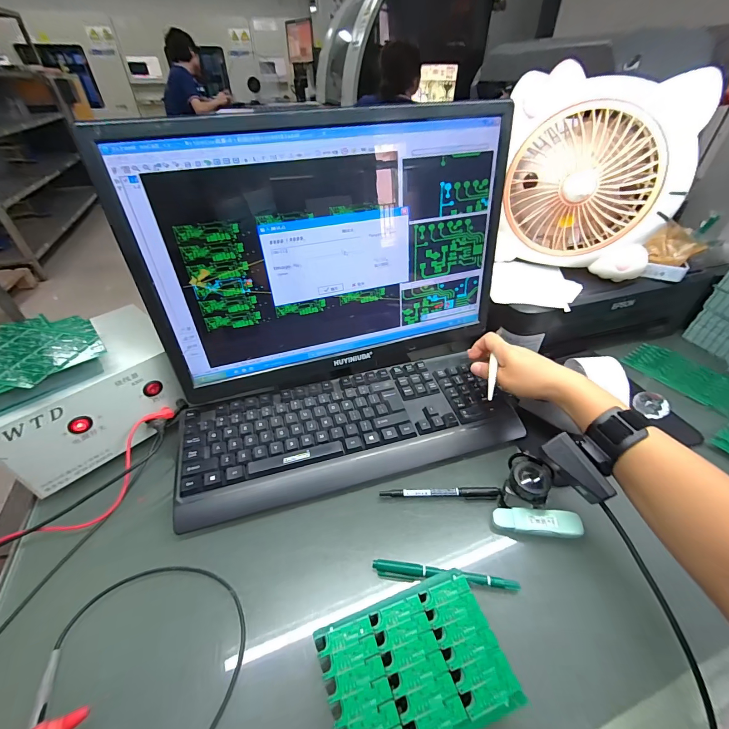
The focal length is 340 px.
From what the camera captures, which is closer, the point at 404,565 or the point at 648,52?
the point at 404,565

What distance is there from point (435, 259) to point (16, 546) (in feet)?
1.915

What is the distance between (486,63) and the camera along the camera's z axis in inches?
76.25

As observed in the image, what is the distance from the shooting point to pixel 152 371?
42.9 centimetres

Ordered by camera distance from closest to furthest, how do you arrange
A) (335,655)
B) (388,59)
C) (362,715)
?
1. (362,715)
2. (335,655)
3. (388,59)

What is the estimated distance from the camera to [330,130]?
0.346 metres

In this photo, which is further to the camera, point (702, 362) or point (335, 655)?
point (702, 362)

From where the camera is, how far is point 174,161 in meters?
0.320

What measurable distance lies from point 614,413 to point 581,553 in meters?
0.156

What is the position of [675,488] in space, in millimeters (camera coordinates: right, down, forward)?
(258, 103, 285)

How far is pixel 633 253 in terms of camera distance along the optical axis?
0.513m

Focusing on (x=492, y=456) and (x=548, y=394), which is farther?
(x=492, y=456)

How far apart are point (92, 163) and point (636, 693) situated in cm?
65.7

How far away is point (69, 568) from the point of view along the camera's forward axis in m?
0.346

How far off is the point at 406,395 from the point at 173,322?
0.304m

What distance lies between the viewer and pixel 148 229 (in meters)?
0.340

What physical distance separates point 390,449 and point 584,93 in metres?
0.530

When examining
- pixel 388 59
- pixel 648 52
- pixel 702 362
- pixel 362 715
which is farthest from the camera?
pixel 388 59

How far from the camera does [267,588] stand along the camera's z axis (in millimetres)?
333

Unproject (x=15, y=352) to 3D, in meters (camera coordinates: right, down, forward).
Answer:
(-0.373, -0.012, 0.367)

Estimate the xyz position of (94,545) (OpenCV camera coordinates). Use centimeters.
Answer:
(-28.7, 19.3, 36.5)

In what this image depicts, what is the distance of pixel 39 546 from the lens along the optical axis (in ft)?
1.243

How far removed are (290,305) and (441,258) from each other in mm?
209
